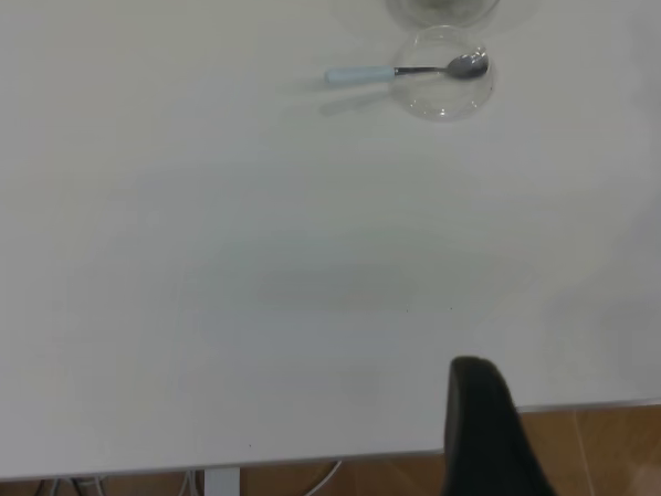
Q1. Which lies at a shorter distance from the camera: pixel (x=630, y=453) or pixel (x=616, y=244)?
A1. Pixel (x=616, y=244)

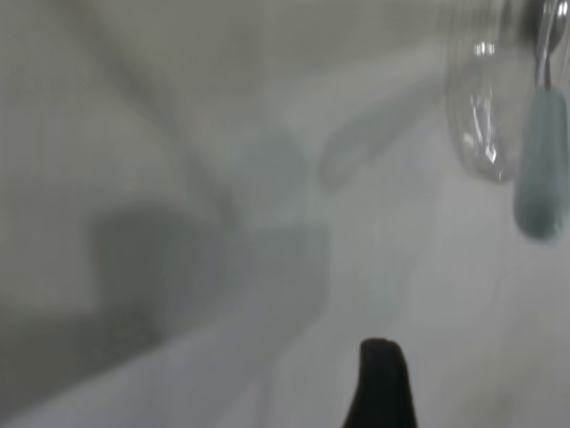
Q2. Which lies at a shorter distance from the camera: pixel (x=240, y=69) or pixel (x=368, y=220)?
A2. Pixel (x=240, y=69)

